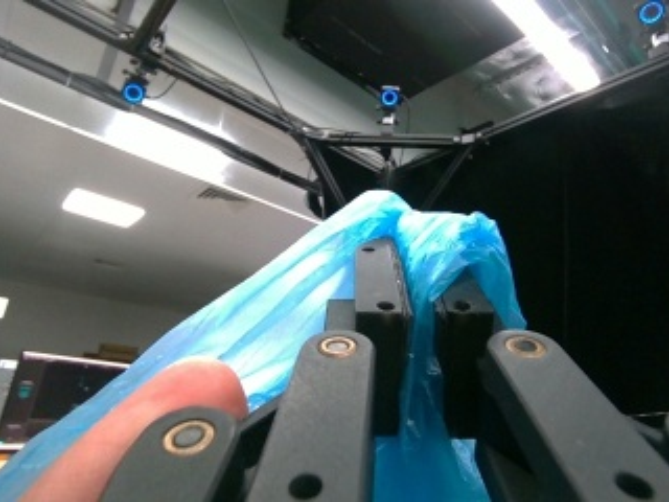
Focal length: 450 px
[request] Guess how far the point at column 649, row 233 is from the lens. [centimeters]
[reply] Around 112.9 centimeters.
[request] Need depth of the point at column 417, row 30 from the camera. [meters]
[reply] Approximately 2.454 meters.
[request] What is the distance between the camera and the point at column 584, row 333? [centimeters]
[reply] Somewhere near 121.4 centimeters.
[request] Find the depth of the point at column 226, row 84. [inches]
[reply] Estimated at 64.4 inches.
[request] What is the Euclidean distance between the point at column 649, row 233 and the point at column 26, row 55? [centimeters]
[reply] That's roughly 196.3 centimeters.
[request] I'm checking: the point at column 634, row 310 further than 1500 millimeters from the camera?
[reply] no
